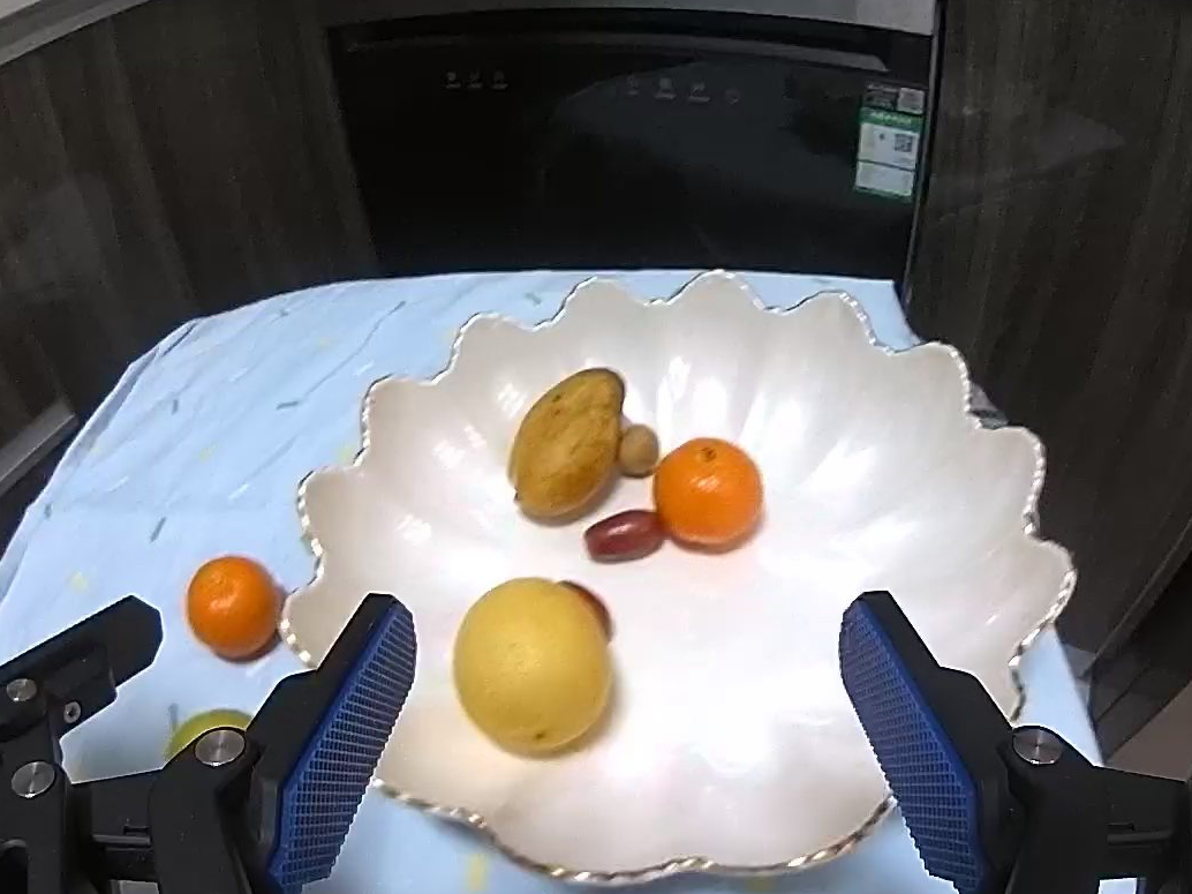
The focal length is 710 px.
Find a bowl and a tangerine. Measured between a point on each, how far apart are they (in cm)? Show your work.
Bowl: at (727, 754), depth ≈ 22.5 cm
Tangerine: at (708, 489), depth ≈ 28.5 cm
Gap across the image ≈ 8.8 cm
Depth gap = 28.5 − 22.5 = 6.0 cm
Distance = √(gap across the image² + depth gap²) = √(8.8² + 6.0²) = 10.7 cm
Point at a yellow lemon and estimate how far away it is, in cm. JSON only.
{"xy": [529, 661], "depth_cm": 20.9}
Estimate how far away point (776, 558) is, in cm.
29.4
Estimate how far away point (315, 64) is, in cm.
64.7
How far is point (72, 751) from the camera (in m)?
0.221
